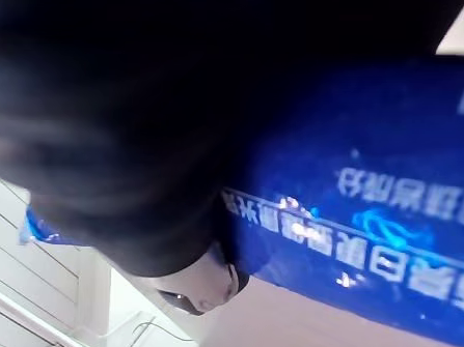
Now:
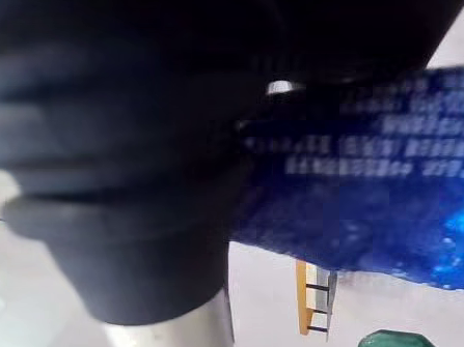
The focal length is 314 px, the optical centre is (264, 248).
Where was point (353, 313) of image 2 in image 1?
out of view
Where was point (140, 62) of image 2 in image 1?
on the gripper
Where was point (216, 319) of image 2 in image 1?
moved
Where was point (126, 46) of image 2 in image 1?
on the gripper
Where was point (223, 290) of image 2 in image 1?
on the gripper
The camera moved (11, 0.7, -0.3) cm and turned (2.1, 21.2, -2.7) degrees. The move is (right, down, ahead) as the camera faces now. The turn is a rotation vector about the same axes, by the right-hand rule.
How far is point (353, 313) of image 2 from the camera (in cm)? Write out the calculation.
Match in image 1: out of view, so can't triangulate
Depth ~ 61.1 cm
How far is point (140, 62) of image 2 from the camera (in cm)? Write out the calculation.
Match in image 1: it moves with the camera, so can't triangulate
Depth ~ 4.1 cm
